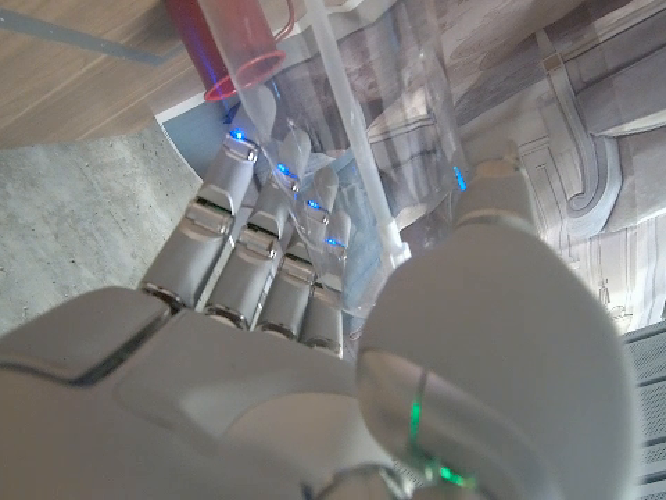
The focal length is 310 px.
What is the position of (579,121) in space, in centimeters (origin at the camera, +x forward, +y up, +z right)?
(56.9, 20.8, 43.2)

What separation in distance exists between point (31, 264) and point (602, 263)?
0.98 m

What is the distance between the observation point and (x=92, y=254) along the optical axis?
45.7 cm

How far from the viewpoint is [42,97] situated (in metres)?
0.32

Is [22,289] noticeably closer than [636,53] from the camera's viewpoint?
Yes

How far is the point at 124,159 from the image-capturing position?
0.61m

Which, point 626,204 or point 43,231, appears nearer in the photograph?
point 43,231

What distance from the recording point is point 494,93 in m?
0.61

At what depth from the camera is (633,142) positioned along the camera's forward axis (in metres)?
0.56

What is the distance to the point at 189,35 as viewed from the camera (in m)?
0.28

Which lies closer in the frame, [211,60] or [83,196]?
[211,60]

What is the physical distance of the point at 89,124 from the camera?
45.9 cm

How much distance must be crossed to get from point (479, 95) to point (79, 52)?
0.63m

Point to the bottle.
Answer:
[358, 132]

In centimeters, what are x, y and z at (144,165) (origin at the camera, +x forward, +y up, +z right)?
(66.5, 17.1, -41.7)

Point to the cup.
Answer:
(244, 50)

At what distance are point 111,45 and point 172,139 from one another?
335 millimetres

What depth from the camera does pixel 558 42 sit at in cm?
56.2

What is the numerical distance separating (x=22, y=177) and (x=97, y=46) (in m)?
0.24
